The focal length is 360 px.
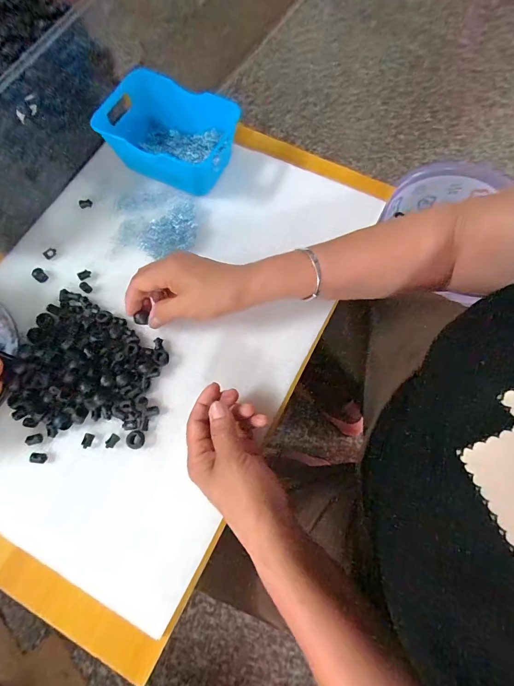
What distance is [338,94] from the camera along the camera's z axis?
1108mm

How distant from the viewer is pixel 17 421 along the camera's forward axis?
36.5cm

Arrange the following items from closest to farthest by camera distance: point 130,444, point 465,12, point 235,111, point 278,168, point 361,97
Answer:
point 130,444, point 235,111, point 278,168, point 361,97, point 465,12

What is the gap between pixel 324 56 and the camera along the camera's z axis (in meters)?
1.267

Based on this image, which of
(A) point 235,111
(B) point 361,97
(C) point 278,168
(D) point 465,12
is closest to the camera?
(A) point 235,111

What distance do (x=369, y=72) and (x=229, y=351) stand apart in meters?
1.214

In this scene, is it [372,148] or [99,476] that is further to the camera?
[372,148]

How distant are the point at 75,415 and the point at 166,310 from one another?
140 millimetres

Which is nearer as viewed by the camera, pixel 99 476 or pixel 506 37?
pixel 99 476

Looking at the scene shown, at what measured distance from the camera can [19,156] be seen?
39.4 centimetres

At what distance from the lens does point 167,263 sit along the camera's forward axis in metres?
0.345

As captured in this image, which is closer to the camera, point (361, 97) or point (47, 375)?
point (47, 375)

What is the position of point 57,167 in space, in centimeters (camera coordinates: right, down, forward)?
(-23.9, -21.1, 42.8)

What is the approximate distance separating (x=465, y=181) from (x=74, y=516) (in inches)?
33.68

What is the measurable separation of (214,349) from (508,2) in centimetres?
177.1

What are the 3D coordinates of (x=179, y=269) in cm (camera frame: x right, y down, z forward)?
(-7.4, -7.0, 34.2)

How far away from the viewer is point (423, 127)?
1115 millimetres

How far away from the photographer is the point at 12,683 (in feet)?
2.453

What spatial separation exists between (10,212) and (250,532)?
0.439 meters

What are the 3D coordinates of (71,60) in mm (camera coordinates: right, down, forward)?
(-200, -304, 384)

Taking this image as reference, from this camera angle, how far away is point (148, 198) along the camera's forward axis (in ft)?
1.500

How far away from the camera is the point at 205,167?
43.7cm

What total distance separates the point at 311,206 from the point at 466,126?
1.024 metres
